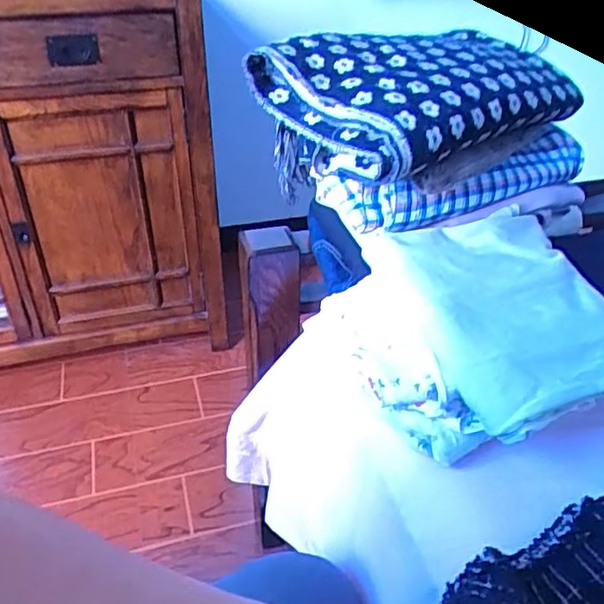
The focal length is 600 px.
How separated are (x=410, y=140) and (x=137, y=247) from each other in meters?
1.01

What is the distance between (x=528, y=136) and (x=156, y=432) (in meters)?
1.03

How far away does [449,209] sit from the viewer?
1.905 feet

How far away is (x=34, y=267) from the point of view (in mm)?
1329

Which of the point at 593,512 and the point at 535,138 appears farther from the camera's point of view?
the point at 535,138

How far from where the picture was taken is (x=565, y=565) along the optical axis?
0.43 meters

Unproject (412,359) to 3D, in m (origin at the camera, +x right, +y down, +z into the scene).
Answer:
(0.092, 0.048, 0.501)

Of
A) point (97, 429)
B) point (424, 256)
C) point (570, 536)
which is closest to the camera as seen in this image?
point (570, 536)

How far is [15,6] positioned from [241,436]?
95.7 centimetres

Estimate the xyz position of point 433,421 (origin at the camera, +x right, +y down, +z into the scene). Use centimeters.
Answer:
(11.1, 10.1, 50.7)

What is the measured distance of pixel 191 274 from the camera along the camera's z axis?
1445mm

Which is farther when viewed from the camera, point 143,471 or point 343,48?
point 143,471

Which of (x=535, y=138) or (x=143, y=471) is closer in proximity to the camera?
(x=535, y=138)

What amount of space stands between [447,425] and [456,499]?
61mm

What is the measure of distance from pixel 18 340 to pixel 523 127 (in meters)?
1.23

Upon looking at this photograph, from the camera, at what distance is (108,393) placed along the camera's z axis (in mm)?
1424

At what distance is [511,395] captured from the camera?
462 mm

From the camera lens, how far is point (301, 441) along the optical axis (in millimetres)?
817

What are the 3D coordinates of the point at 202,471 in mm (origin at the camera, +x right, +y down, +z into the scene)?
(-208, 352, 1250)

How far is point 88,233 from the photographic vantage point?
4.375ft

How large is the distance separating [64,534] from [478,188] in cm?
46.4

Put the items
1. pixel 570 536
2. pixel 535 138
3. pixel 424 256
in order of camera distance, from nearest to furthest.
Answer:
pixel 570 536 → pixel 424 256 → pixel 535 138

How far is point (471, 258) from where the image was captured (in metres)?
0.55
